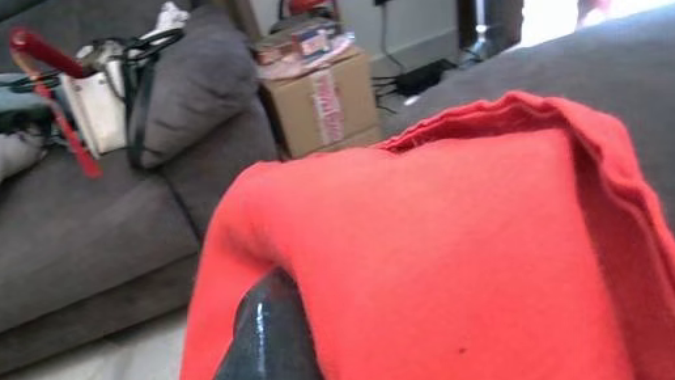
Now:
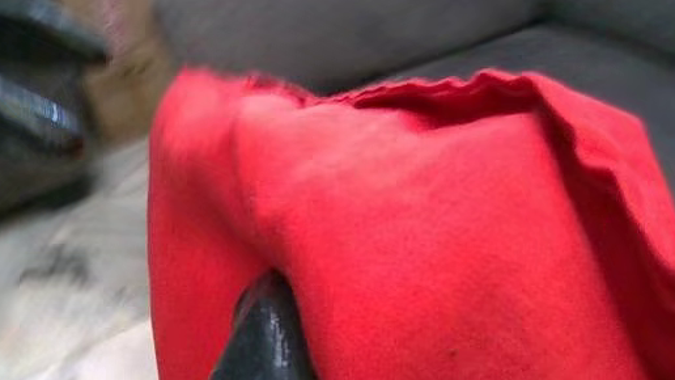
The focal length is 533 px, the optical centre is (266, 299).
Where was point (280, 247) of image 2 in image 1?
moved
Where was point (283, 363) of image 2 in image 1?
moved
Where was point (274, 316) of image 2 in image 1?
moved
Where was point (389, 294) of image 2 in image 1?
moved
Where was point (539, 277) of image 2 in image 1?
moved
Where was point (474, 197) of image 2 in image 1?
moved
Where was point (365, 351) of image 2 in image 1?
moved
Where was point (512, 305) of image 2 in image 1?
moved
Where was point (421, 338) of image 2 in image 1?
moved
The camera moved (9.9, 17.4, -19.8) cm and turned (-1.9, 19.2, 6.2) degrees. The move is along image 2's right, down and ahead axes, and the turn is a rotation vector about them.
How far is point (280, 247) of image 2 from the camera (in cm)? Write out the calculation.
Same point in image 1: it moved, so can't triangulate
Depth ≈ 6.9 cm
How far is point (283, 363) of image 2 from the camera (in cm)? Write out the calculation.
Same point in image 1: it moved, so can't triangulate
Depth ≈ 5.9 cm
